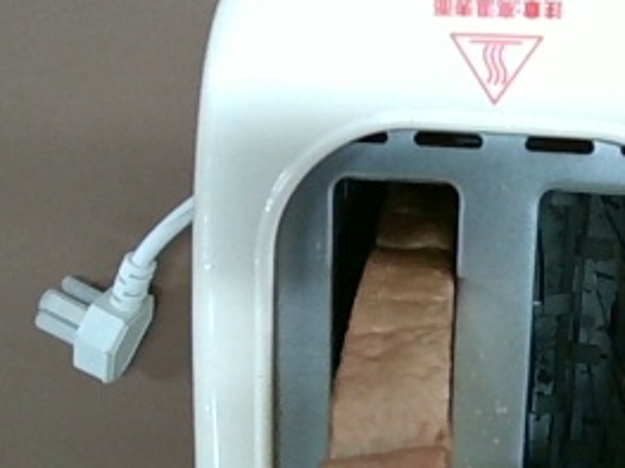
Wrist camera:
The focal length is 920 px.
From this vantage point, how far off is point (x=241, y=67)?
Roughly 18.2 centimetres from the viewpoint.

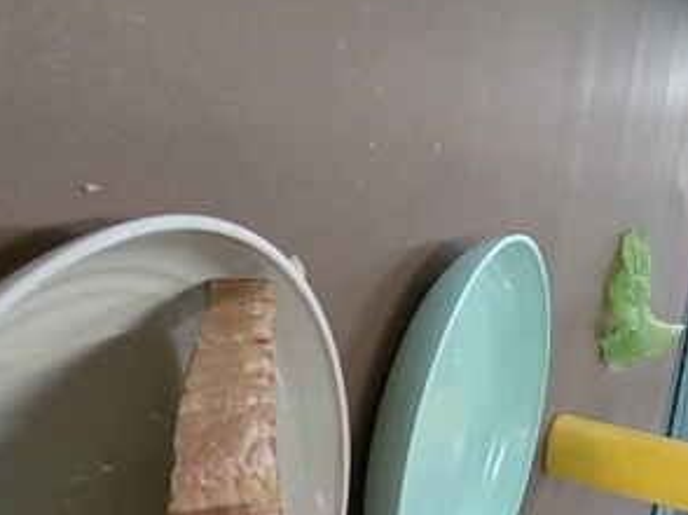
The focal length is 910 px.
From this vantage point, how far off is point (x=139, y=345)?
Roughly 22.2 centimetres from the viewpoint.

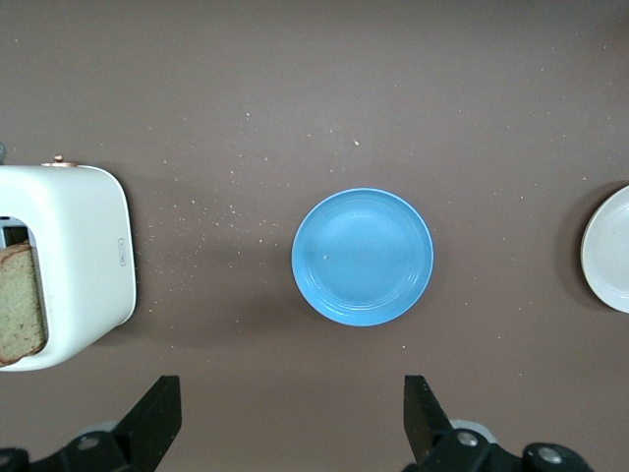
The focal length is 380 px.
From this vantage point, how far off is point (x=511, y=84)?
Roughly 51.8 centimetres from the viewpoint.

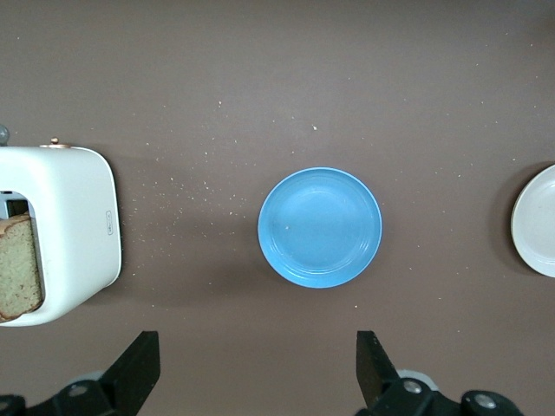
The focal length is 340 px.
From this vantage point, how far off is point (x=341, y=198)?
Roughly 54.6 centimetres from the viewpoint.

